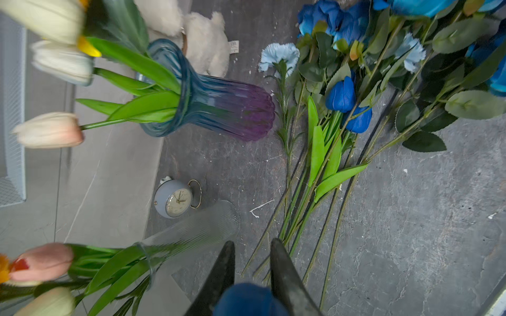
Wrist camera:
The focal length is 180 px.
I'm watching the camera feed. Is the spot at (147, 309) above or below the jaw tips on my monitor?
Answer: Below
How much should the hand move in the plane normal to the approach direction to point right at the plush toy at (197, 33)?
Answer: Left by 0.107 m / up by 0.124 m
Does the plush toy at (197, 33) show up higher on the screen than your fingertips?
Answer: Yes
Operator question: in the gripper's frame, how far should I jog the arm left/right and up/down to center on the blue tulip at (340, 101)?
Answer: Right by 0.119 m / up by 0.036 m
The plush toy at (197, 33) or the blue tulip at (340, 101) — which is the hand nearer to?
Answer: The blue tulip
